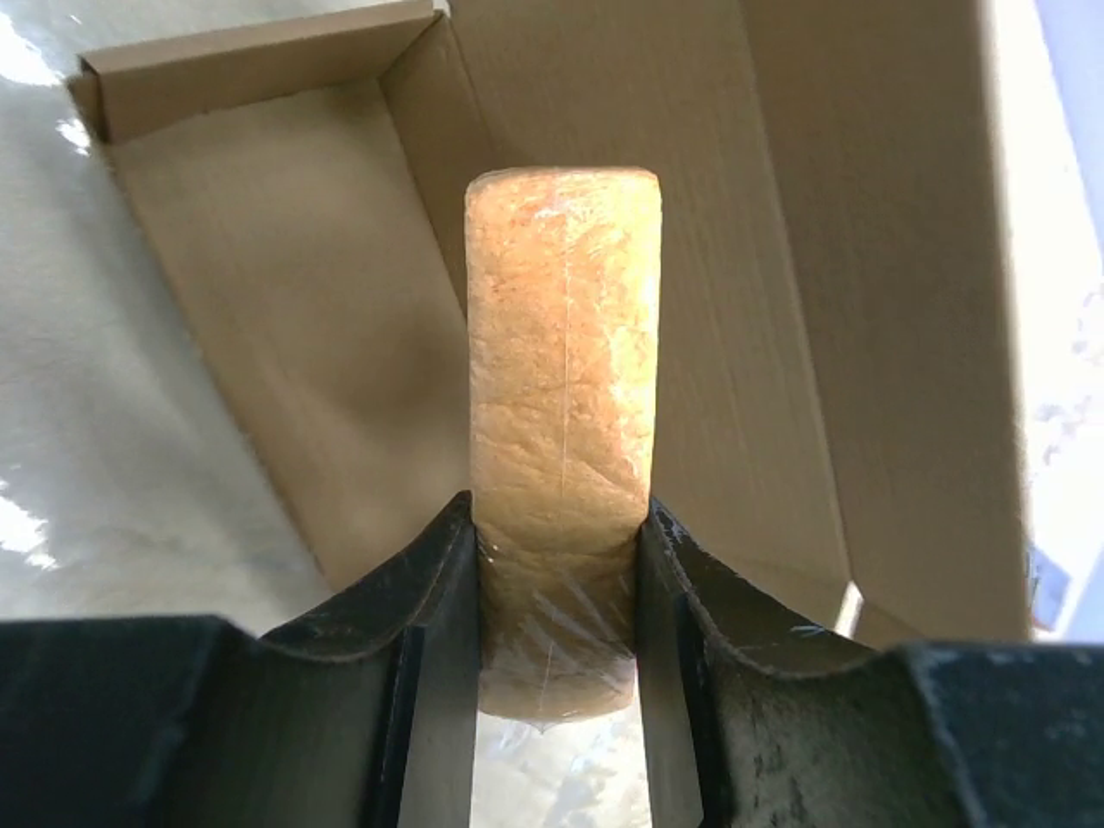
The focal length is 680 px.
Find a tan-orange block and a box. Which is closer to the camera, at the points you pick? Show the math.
Tan-orange block: at (561, 345), depth ≈ 11.5 cm
Box: at (294, 328), depth ≈ 22.5 cm
Depths: 11.5 < 22.5
Closer: tan-orange block
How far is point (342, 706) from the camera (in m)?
0.050
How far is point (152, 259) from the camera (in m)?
0.201
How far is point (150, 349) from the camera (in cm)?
20.3
